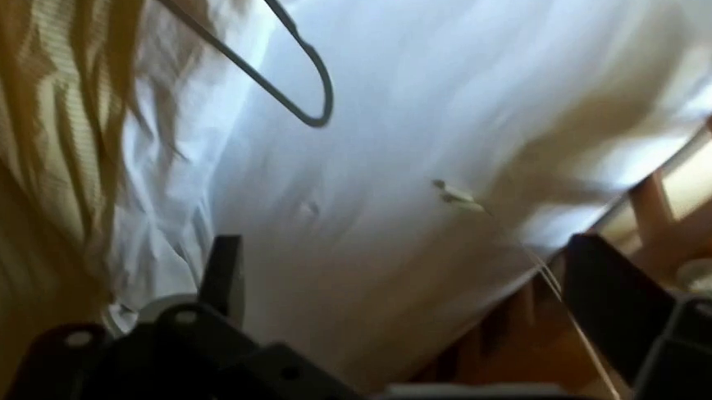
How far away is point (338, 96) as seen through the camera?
2.041 ft

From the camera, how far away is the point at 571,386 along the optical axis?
64.9cm

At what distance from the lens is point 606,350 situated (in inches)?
5.90

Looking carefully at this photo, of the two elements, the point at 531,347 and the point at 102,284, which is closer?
the point at 531,347

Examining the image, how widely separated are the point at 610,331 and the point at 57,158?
2.269 ft

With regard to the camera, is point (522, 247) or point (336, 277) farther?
point (336, 277)

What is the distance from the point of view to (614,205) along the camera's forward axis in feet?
2.231

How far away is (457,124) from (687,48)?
20.0 cm

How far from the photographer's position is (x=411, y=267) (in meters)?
0.773

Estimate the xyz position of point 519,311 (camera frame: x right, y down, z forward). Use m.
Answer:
(0.195, 0.135, 0.755)

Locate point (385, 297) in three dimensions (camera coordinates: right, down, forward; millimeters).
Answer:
(38, 132, 824)

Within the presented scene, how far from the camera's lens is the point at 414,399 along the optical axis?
0.319 ft

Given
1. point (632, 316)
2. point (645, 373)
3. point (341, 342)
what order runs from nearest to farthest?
1. point (645, 373)
2. point (632, 316)
3. point (341, 342)

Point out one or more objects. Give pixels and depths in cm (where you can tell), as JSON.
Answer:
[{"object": "coat hanger", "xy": [259, 78]}, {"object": "bed", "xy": [464, 30], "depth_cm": 54.4}]

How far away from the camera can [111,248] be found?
2.508 feet

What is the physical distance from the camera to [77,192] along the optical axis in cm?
72.7

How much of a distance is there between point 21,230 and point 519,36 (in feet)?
2.523

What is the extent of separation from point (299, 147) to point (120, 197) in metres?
0.229
